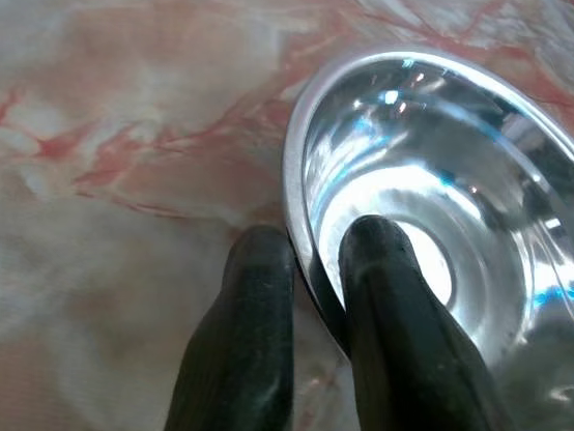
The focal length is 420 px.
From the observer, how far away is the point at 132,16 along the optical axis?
19.4cm

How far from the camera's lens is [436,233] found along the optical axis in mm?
176

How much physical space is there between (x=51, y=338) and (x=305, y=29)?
8.08 inches

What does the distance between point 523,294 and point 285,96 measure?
5.36 inches

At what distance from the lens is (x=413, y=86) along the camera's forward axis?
0.159 m

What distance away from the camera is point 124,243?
0.448 feet

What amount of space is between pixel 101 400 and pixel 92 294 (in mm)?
30

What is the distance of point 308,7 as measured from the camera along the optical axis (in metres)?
0.257

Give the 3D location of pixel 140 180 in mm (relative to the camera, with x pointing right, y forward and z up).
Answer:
(-53, 151, 12)

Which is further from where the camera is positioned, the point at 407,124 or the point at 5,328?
the point at 407,124

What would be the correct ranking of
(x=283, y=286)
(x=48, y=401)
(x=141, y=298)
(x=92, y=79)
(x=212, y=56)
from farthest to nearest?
(x=212, y=56) > (x=92, y=79) > (x=141, y=298) > (x=48, y=401) > (x=283, y=286)

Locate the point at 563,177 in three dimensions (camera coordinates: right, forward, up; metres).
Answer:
(0.107, 0.162, 0.015)

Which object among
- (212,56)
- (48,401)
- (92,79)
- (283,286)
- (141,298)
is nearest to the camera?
(283,286)

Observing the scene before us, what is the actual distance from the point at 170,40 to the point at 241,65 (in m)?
0.035

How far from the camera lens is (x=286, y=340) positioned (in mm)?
64

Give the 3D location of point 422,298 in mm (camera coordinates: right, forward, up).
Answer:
(23, 71, -14)

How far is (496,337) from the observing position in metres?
0.163

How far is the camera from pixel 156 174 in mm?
154

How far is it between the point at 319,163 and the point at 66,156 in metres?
0.090

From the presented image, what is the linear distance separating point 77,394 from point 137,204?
0.204 feet

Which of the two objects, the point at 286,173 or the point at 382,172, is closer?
the point at 286,173

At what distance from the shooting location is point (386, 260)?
81 mm

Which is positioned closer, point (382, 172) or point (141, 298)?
point (141, 298)
